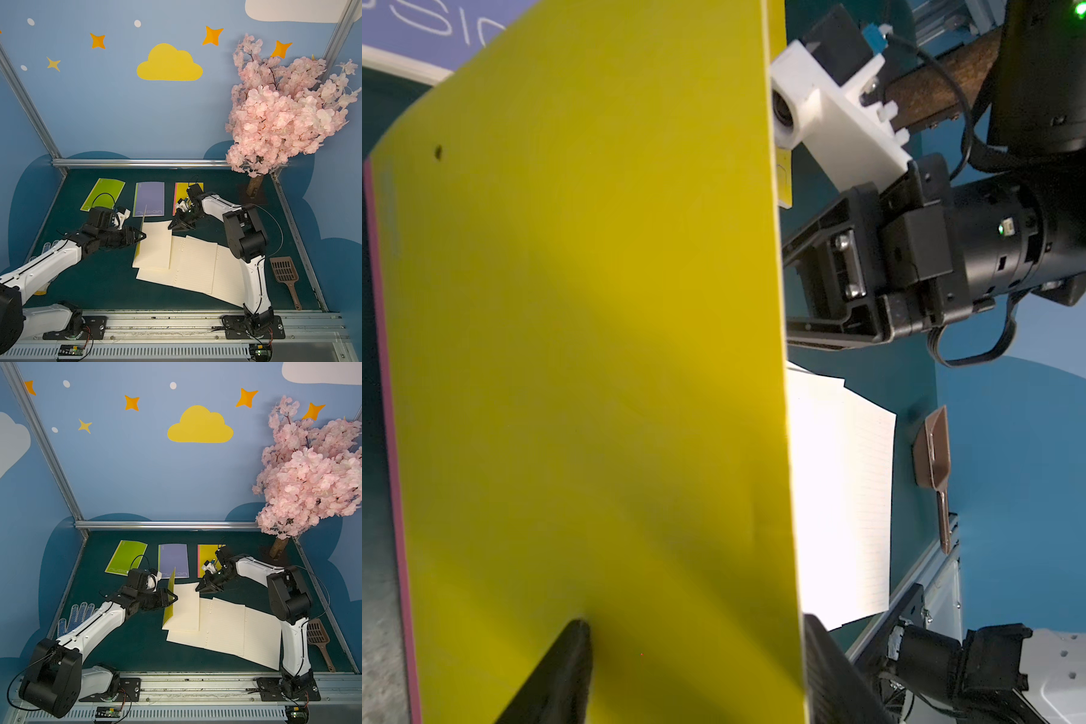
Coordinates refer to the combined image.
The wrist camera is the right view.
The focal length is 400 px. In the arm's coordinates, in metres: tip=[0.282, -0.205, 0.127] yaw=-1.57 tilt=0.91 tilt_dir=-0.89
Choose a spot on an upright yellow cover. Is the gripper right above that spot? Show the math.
Upright yellow cover: pixel (575, 344)
Going straight down, the gripper lands at: (511, 519)
Error right in the picture ≈ -0.027 m (measured in the arm's xy plane; from this camera angle, the point appears right of the landing spot)
Error up in the picture ≈ 0.057 m
Picture right, in the arm's axes = (cos(yaw), sin(yaw)) = (cos(-1.57), sin(-1.57)) = (0.001, -1.000)
Picture up, in the arm's axes = (-sin(yaw), cos(yaw)) = (1.000, 0.001)
Move = error right · picture right + error up · picture up = -0.027 · (0.001, -1.000) + 0.057 · (1.000, 0.001) = (0.057, 0.027) m
Goal = tip + move = (0.282, -0.205) + (0.057, 0.027) = (0.339, -0.178) m
Length of the move = √(0.057² + 0.027²) = 0.063 m
Lined up (within 0.02 m)? 0.063 ≥ 0.02, so no
